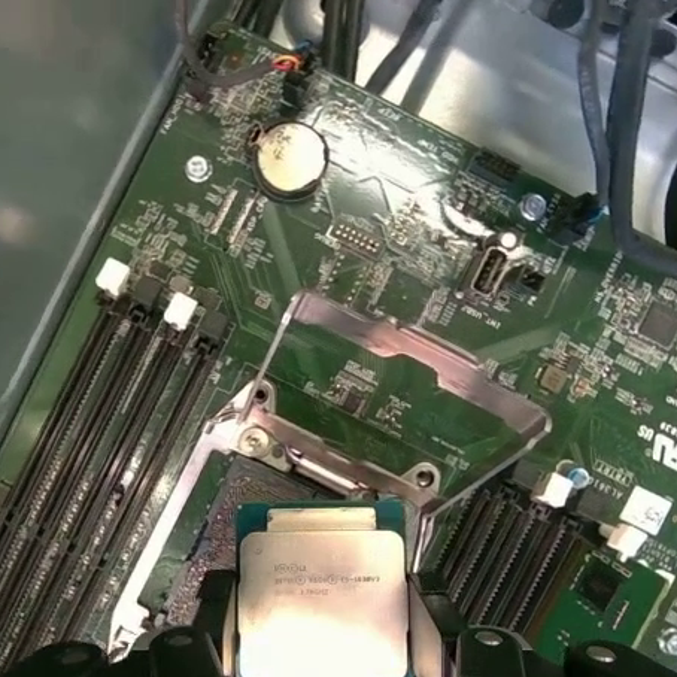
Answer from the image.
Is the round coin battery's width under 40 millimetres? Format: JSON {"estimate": true}
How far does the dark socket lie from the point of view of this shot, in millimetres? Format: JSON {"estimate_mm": 175}
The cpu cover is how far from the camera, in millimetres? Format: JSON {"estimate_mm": 178}
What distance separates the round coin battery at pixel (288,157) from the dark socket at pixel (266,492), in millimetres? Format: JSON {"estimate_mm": 98}
